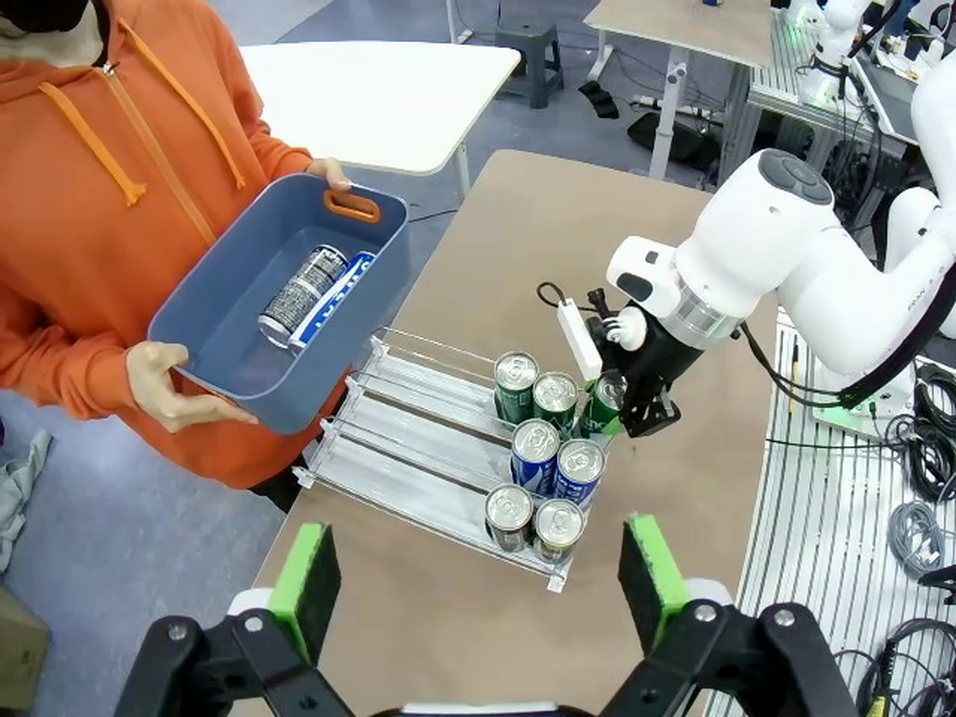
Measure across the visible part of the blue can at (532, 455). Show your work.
Real size ≈ 4.7 cm
Endpoints: (513, 453), (556, 459)
Size in the image = sqrt((556 - 513)^2 + (459 - 453)^2) = 43 px
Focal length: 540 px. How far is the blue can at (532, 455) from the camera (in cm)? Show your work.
Depth = focal length * real size / size in the image = 540 * 4.7 / 43 = 59.0 cm
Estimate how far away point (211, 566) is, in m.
1.50
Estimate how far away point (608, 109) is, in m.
2.58
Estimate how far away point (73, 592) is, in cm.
143.2
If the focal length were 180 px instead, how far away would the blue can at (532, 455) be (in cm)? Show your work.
Depth = focal length * real size / size in the image = 180 * 4.7 / 43 = 19.7 cm
